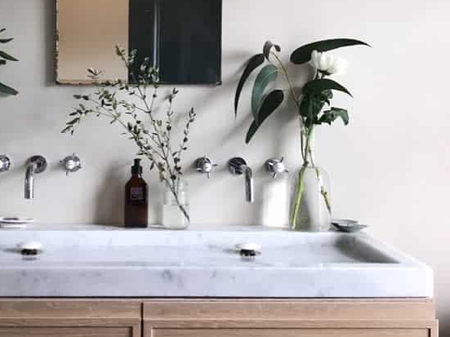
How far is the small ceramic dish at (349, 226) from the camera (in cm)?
196.5
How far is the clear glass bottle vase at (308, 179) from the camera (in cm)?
199.6
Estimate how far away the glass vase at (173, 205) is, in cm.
199.2
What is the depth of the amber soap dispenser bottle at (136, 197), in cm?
200.0
